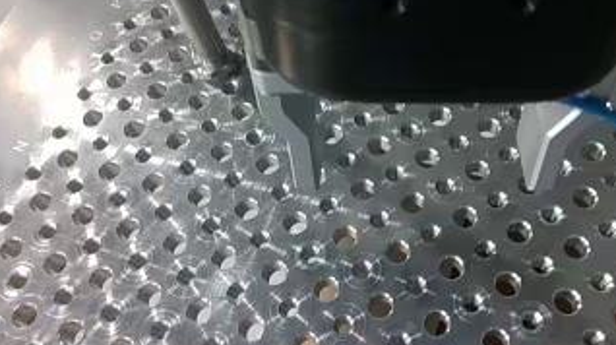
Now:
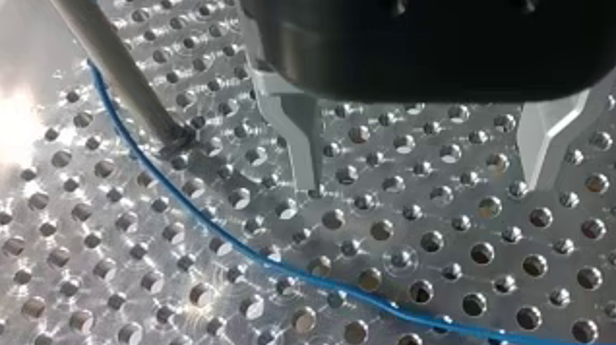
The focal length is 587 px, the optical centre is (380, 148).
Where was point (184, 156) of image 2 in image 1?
[234, 82]
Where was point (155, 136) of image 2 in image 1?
[208, 58]
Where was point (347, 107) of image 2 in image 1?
hidden
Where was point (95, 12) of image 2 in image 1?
out of view
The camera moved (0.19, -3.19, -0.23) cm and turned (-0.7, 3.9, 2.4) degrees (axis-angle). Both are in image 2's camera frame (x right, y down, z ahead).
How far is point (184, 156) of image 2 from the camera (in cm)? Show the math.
In image 1: (234, 82)
Lens distortion: small
Corrected for the turn = (234, 82) rotated by (0.7, -3.9, -2.4) degrees = (188, 81)
Disparity in y = 81 − 156 = -75 px
Pixels from centre = 81 − 148 = -67 px
Depth = (focal length × move down − pixels from centre × move ahead) ÷ disparity = (587 × (-3.19) − (-67) × (-0.23)) ÷ (-75) = (-1872.53 − 15.41) ÷ (-75) = -1887.94 ÷ (-75) = 25.2 cm
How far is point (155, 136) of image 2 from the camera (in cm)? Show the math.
In image 1: (208, 58)
Lens distortion: small
Corrected for the turn = (208, 58) rotated by (0.7, -3.9, -2.4) degrees = (159, 57)
Disparity in y = 57 − 136 = -79 px
Pixels from centre = 57 − 148 = -91 px
Depth = (focal length × move down − pixels from centre × move ahead) ÷ disparity = (587 × (-3.19) − (-91) × (-0.23)) ÷ (-79) = (-1872.53 − 20.93) ÷ (-79) = -1893.46 ÷ (-79) = 24.0 cm
